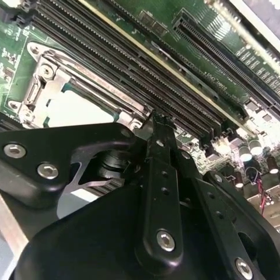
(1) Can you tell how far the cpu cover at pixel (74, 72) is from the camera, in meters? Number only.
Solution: 0.147
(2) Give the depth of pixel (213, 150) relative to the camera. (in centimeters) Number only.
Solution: 15.6
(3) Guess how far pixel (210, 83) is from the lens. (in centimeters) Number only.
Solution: 14.3
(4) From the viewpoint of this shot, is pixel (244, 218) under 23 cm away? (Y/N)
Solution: Y
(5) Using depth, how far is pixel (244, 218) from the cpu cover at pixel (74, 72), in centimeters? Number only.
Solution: 12.5
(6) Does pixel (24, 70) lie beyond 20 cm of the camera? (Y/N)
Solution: N
